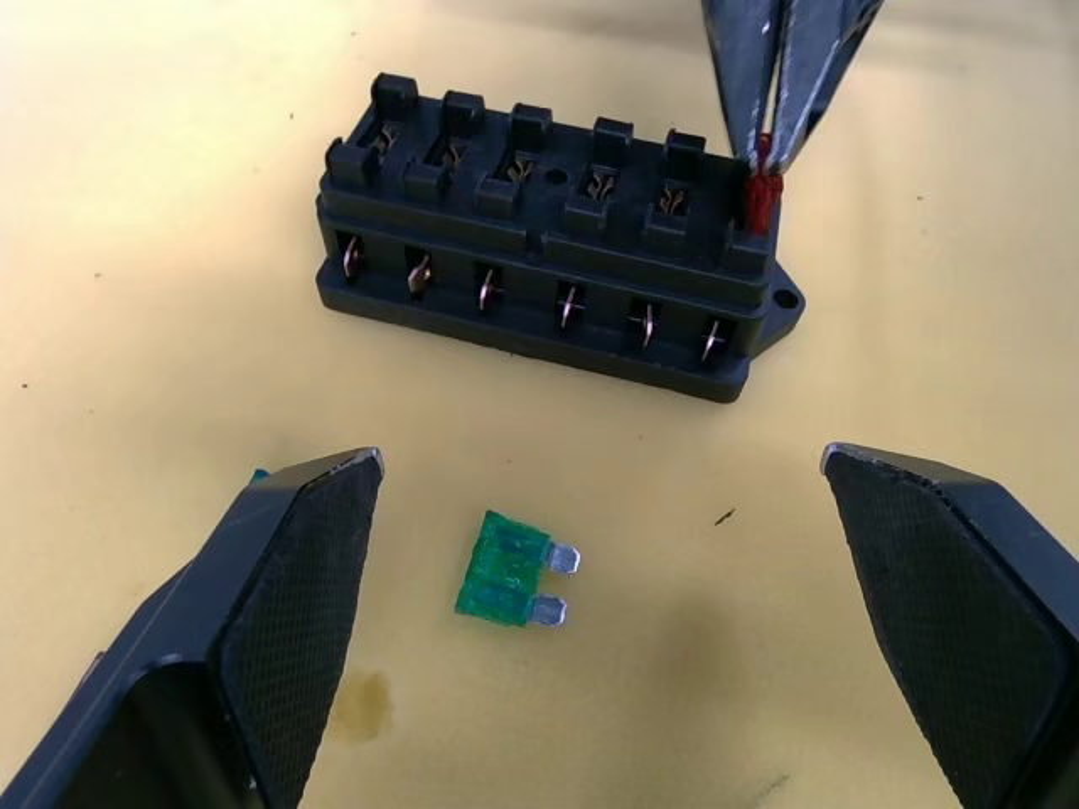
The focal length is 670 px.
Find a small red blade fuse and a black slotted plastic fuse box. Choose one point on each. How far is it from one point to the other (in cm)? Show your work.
Small red blade fuse: at (757, 204), depth ≈ 12.0 cm
Black slotted plastic fuse box: at (542, 253), depth ≈ 13.2 cm
Difference in the image plane ≈ 3.9 cm
Depth difference = 13.2 - 12.0 = 1.2 cm
Straight-line distance = sqrt(difference in the image plane^2 + depth difference^2) = sqrt(3.9^2 + 1.2^2) = 4.1 cm
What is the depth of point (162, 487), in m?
0.126
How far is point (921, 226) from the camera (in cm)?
16.3
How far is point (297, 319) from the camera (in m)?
0.150
